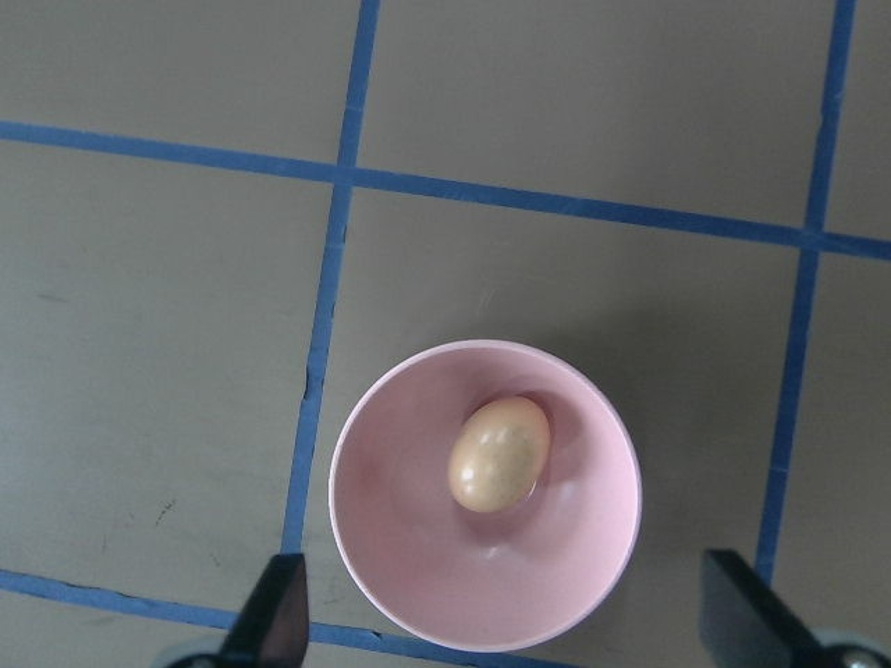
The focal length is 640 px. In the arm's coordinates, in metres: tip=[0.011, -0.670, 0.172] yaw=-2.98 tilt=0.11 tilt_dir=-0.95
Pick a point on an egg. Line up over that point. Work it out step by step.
Egg: at (503, 446)
Going straight down, the gripper lands at: (491, 458)
Gap right in the picture ≈ 0.006 m
Gap up in the picture ≈ 0.006 m
Picture right, in the arm's axes = (cos(yaw), sin(yaw)) = (cos(-2.98), sin(-2.98)) = (-0.987, -0.161)
Picture up, in the arm's axes = (-sin(yaw), cos(yaw)) = (0.161, -0.987)
Move = gap right * picture right + gap up * picture up = 0.006 * (-0.987, -0.161) + 0.006 * (0.161, -0.987) = (-0.005, -0.007) m
Target = tip + move = (0.011, -0.670) + (-0.005, -0.007) = (0.006, -0.677) m
Distance to move = sqrt((-0.005)^2 + (-0.007)^2) = 0.009 m
Lined up before moving (within 0.02 m)? 0.009 < 0.02, so yes
